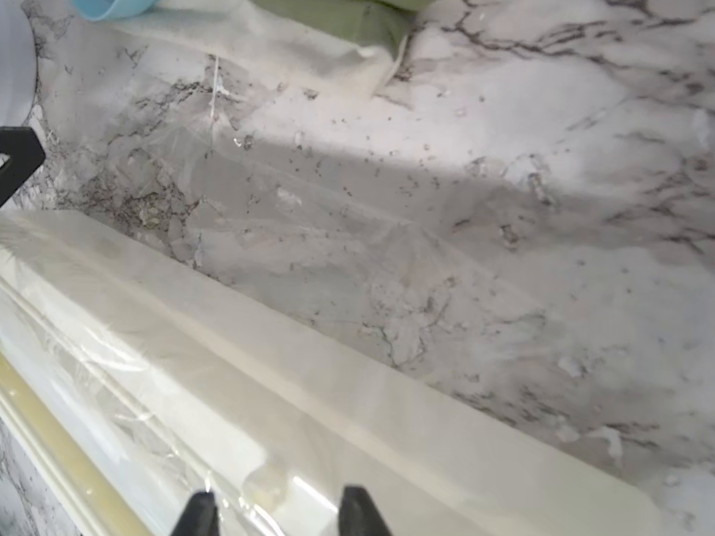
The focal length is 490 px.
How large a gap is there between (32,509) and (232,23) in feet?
1.526

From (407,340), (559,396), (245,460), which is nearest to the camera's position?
(245,460)

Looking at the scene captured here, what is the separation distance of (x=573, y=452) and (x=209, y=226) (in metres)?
0.171

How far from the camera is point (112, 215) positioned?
11.42 inches

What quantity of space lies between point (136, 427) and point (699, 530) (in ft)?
0.536

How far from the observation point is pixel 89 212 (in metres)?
0.307

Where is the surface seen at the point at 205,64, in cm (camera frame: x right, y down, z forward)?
(-7.5, -9.3, 22.8)

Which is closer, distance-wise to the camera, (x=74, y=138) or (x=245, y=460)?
(x=245, y=460)

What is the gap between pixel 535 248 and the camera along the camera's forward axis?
0.158 metres

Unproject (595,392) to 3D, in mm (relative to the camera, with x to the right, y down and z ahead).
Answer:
(64, 32, 154)

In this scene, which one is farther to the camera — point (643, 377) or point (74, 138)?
point (74, 138)

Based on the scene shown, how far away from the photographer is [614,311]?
0.490ft

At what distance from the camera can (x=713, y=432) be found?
0.464 feet

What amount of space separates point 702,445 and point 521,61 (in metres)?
0.104

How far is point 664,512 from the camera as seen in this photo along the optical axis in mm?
149

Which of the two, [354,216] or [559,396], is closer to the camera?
[559,396]

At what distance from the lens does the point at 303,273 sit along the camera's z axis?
207mm

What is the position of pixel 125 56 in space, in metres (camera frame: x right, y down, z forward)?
(-0.137, -0.117, 0.265)

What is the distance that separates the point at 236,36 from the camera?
0.197 metres

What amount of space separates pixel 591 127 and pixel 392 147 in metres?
0.060

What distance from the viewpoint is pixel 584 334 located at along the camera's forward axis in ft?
0.505

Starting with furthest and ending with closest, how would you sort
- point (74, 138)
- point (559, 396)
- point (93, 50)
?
point (74, 138), point (93, 50), point (559, 396)

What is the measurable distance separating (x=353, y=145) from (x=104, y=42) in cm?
19.8
